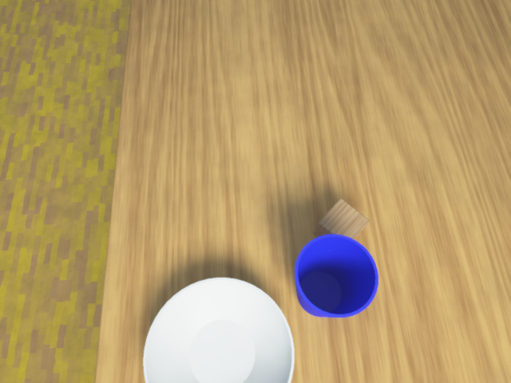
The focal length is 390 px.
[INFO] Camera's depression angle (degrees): 66 deg
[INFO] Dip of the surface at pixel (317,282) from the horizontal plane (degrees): 0 deg
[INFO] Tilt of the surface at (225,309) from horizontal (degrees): 39 deg
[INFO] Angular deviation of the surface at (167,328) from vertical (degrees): 42 deg
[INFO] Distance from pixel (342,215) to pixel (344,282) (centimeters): 8 centimeters
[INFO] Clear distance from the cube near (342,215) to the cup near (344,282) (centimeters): 2 centimeters
